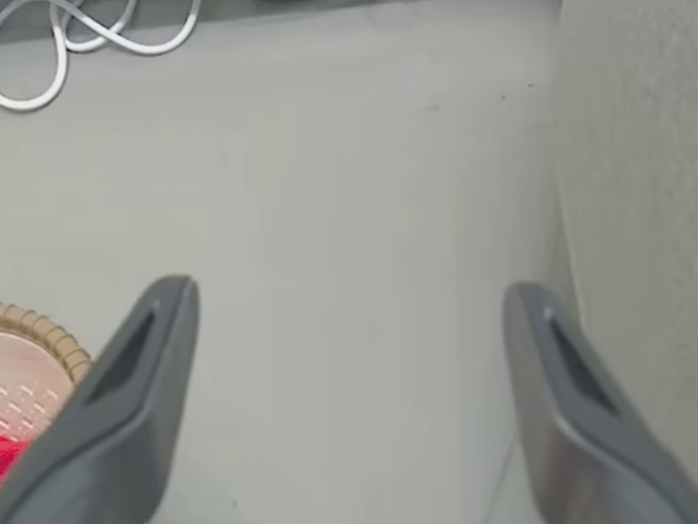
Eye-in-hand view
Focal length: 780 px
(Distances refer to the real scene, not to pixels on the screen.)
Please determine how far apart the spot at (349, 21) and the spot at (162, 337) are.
63.1 cm
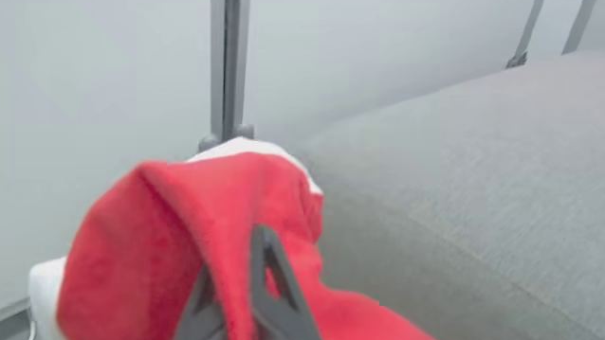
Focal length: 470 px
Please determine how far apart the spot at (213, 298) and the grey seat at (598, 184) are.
49.9 cm
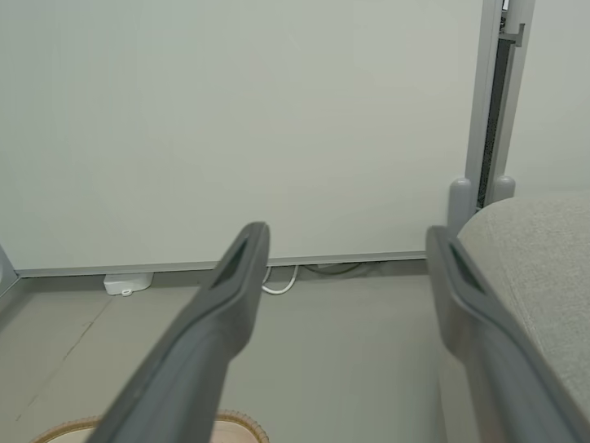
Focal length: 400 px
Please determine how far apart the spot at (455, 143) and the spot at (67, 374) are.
81.0 cm
